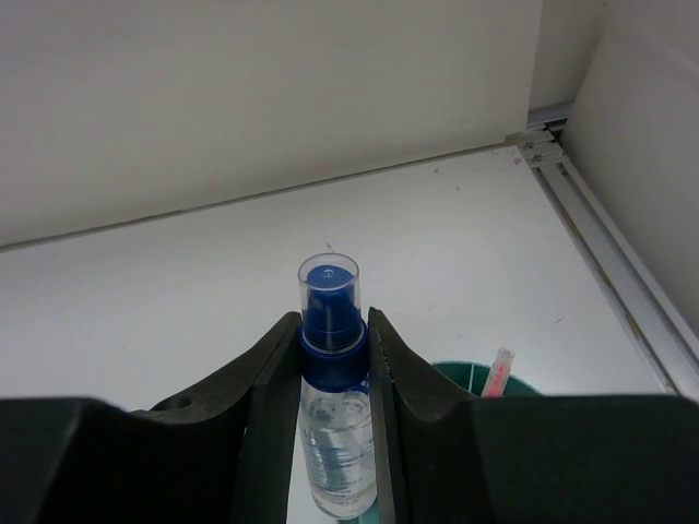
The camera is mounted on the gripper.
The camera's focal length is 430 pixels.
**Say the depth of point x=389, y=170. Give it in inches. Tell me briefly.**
Somewhere near 23.6 in.

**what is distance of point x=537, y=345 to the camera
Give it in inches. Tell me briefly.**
15.2 in, roughly.

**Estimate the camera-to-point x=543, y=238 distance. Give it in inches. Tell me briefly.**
About 18.2 in from the camera.

